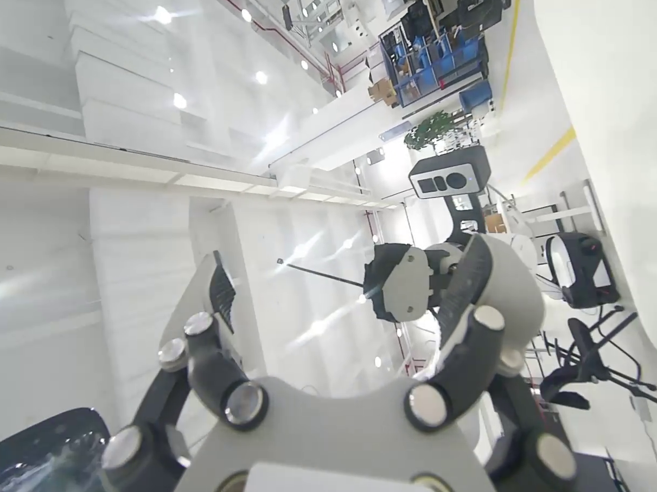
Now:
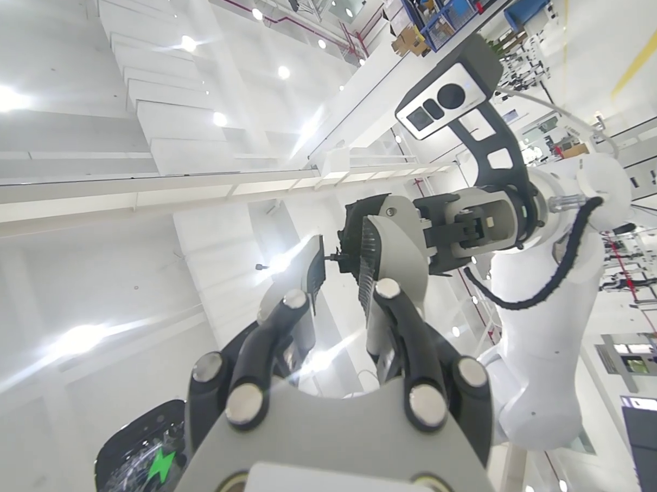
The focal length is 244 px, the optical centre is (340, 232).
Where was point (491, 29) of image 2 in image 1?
[447, 104]
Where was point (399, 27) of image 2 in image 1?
[376, 76]
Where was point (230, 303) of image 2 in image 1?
[140, 305]
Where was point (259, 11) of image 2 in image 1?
[248, 13]
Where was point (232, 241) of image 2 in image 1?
[161, 234]
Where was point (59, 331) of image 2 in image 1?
out of view
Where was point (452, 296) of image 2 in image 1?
[380, 328]
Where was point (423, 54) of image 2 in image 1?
[393, 106]
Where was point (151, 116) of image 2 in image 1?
[94, 74]
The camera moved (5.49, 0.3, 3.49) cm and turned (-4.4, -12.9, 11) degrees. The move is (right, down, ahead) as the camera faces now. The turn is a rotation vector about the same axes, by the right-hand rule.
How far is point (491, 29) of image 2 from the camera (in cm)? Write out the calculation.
Match in image 1: (447, 104)
Lens distortion: small
With the camera's turn undone = (447, 104) rotated by (4.4, 12.9, -11) degrees = (493, 32)
Disparity in y = 32 − 29 = 3 px, too small to triangulate
Depth by eye ≈ 408.3 cm
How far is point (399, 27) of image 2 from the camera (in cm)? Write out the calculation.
Match in image 1: (376, 76)
Lens distortion: small
With the camera's turn undone = (376, 76) rotated by (4.4, 12.9, -11) degrees = (402, 30)
Disparity in x = 402 − 399 = 3 px, too small to triangulate
Depth by eye ≈ 418.4 cm
